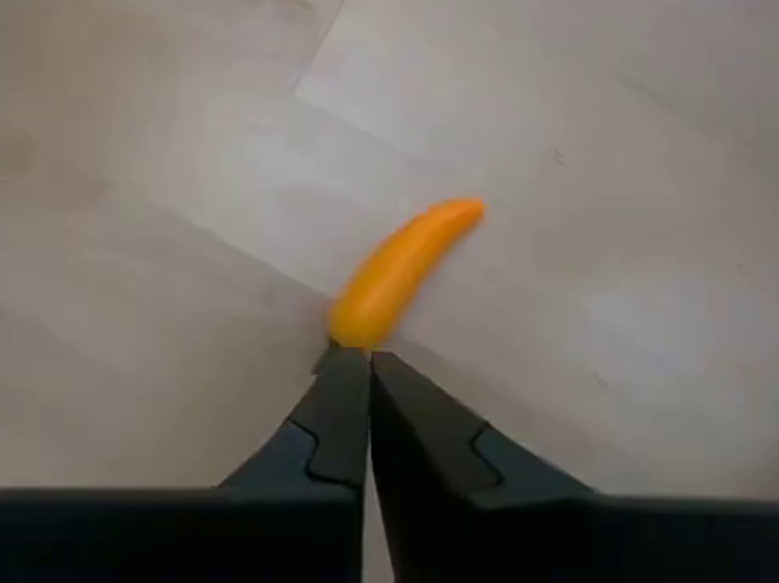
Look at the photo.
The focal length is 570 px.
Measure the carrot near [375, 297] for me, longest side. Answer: 50mm
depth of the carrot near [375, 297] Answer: 148mm
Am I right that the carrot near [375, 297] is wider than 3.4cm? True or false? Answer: false
